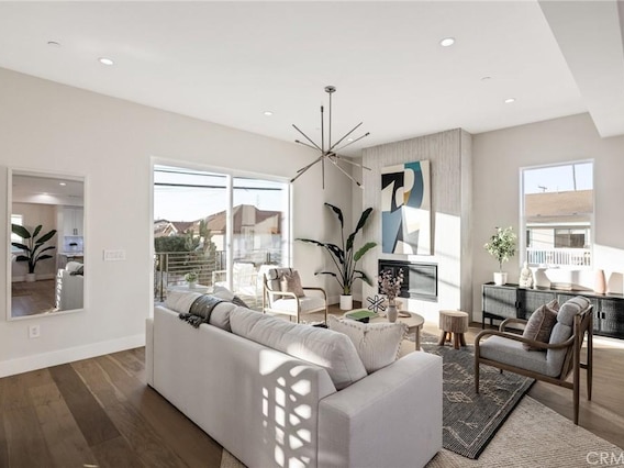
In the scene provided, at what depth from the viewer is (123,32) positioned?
273 cm

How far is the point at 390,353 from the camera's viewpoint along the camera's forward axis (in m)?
1.94

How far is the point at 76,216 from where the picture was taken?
12.4ft

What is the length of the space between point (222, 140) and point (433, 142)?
328cm

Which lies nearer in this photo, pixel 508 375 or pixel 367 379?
pixel 367 379

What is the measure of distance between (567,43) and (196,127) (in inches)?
164

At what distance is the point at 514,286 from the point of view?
4747 millimetres

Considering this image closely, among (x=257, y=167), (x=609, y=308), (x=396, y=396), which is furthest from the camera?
(x=257, y=167)

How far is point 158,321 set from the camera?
2.89 metres

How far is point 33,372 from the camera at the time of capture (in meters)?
3.45

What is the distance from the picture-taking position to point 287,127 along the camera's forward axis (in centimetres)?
511

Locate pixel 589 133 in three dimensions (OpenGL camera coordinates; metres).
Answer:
(3.68, 1.33, -4.46)

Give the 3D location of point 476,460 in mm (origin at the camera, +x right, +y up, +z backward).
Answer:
(1001, -1380, -2064)

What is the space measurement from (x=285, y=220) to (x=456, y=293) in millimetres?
3029

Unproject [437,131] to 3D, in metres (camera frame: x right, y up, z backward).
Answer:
(1.96, 1.60, -5.30)

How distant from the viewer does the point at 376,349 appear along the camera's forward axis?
189 cm

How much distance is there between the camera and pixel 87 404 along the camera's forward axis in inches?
110

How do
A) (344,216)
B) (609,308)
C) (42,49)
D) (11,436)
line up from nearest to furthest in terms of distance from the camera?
1. (11,436)
2. (42,49)
3. (609,308)
4. (344,216)

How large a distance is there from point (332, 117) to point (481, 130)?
2.45 metres

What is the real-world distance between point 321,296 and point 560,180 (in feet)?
13.5

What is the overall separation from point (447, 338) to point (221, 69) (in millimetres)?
4075

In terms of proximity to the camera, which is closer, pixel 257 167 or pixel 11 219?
pixel 11 219

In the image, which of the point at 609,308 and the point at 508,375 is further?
the point at 609,308
